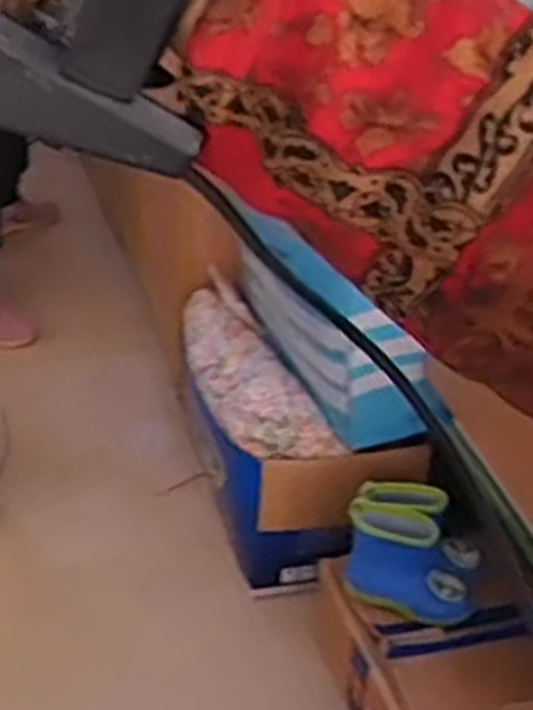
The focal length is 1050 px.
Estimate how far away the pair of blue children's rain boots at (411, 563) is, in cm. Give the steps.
Edge pixels: (420, 483), (421, 624)
Actual span ≈ 18.5 cm
Span in the image = √((421 − 420)² + (624 − 483)²) = 141 px
Depth = focal length × actual span / span in the image = 1050 × 18.5 / 141 = 137.8 cm
